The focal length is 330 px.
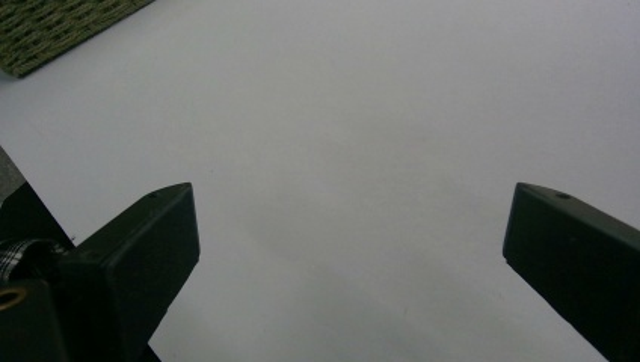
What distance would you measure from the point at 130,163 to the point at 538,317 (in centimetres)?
27.5

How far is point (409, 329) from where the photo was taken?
16.3 centimetres

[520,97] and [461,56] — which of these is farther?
[461,56]

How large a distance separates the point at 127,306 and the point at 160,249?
15 mm

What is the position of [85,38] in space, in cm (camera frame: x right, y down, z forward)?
(-24.5, -14.9, 34.0)

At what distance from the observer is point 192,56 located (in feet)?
1.002

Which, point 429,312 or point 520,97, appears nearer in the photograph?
point 429,312

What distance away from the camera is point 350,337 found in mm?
164

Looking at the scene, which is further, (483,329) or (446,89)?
(446,89)

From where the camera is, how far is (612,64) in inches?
9.40

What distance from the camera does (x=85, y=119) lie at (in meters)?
0.278

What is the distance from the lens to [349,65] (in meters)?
0.271

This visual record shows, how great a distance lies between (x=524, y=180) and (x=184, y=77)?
27.7cm

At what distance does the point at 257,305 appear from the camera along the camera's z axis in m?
0.178

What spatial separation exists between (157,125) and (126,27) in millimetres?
164

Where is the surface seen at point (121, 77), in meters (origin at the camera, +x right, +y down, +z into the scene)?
(-0.184, -0.096, 0.302)

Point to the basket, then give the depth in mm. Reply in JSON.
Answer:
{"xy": [46, 29], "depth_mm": 314}

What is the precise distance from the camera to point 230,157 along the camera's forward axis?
9.30 inches
